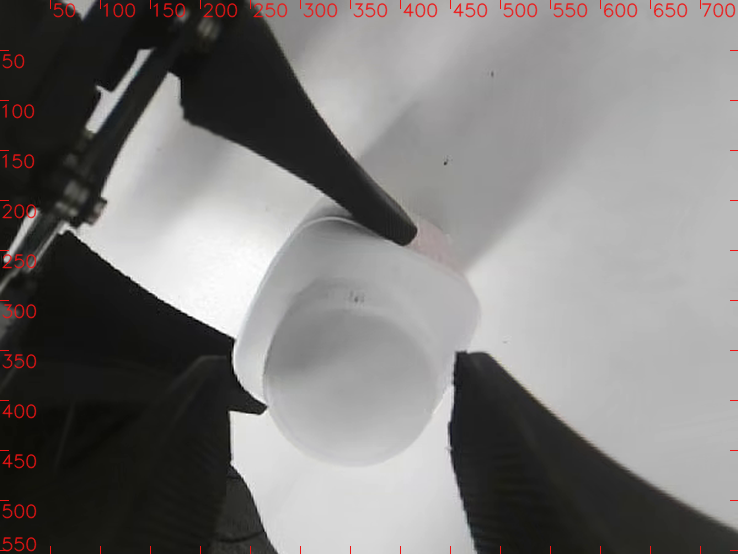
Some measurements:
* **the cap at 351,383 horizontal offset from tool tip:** right 0.002m
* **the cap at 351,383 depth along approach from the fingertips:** 0.010m
